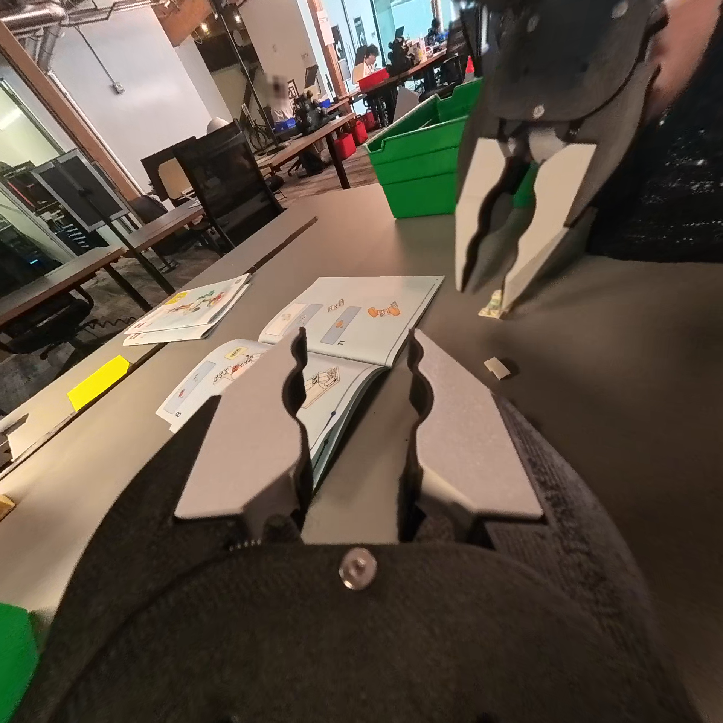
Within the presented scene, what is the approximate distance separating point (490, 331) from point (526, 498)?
0.611 feet

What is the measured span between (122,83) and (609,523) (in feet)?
25.450

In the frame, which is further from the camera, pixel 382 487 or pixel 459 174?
pixel 459 174

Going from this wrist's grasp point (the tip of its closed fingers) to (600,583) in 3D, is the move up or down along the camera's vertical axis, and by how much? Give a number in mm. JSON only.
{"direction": "down", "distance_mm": 53}

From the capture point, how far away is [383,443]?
197 millimetres

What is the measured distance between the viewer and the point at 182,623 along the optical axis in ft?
0.144

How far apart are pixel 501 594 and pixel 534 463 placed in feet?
0.111

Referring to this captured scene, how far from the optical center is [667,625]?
10.8 cm

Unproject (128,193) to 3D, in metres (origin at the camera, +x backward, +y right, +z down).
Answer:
(-3.862, -2.970, -2.136)

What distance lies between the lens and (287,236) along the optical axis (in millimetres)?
572

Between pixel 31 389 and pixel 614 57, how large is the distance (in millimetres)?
3952

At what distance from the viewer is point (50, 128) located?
415.5cm

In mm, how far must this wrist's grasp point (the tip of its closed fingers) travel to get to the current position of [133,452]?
264

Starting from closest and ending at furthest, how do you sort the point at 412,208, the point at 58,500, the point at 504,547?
the point at 504,547, the point at 58,500, the point at 412,208

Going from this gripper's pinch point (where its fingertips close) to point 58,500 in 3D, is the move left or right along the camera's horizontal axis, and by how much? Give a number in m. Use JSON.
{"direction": "left", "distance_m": 0.268}

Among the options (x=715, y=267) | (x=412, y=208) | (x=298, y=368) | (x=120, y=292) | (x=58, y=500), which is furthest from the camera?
(x=120, y=292)

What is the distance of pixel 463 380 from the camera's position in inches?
3.91

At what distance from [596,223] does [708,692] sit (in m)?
0.280

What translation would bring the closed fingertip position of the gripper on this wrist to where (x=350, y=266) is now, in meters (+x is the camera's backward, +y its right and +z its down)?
(-0.242, -0.015, -0.108)

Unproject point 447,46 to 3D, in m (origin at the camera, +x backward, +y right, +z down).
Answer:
(-3.570, 1.017, -3.703)

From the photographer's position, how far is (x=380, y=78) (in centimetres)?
369.4

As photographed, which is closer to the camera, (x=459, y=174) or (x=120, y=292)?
(x=459, y=174)

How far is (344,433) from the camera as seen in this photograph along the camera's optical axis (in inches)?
8.40

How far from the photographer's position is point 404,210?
1.418 ft

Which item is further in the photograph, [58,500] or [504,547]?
[58,500]

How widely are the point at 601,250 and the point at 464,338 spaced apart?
0.136 m

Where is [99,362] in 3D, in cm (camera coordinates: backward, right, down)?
(-46.0, -39.7, 0.1)
